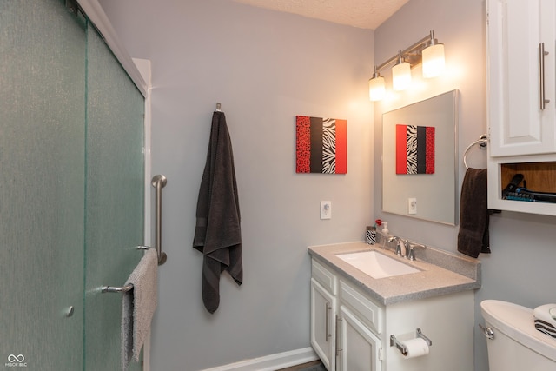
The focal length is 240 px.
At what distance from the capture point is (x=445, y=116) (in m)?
1.35

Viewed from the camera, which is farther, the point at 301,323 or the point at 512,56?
the point at 301,323

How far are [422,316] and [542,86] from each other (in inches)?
40.3

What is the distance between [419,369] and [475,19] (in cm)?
173

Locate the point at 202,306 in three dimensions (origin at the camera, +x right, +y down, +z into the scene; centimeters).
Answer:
(-49, 79, 155)

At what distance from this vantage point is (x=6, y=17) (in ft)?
1.64

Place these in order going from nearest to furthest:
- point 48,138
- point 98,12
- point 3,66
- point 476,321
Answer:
1. point 3,66
2. point 48,138
3. point 98,12
4. point 476,321

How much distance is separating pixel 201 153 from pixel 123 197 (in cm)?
58

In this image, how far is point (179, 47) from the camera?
1504 mm

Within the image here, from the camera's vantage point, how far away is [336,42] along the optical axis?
182 cm

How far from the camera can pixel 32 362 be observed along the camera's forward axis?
55 cm

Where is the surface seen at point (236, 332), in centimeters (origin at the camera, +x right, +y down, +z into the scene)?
(-28, 100, 161)

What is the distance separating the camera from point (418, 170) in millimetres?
1564

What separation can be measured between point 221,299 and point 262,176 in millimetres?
877

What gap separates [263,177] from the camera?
1.67m

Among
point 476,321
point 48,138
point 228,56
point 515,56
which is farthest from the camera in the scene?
point 228,56

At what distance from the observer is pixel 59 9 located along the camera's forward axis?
2.13ft

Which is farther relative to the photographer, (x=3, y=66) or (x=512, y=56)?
(x=512, y=56)

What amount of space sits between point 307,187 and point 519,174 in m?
1.11

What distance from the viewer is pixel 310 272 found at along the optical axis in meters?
1.78

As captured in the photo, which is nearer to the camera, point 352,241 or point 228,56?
point 228,56

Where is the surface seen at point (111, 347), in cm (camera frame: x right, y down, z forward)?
(-67, 65, 95)

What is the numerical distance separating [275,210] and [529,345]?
1302 millimetres
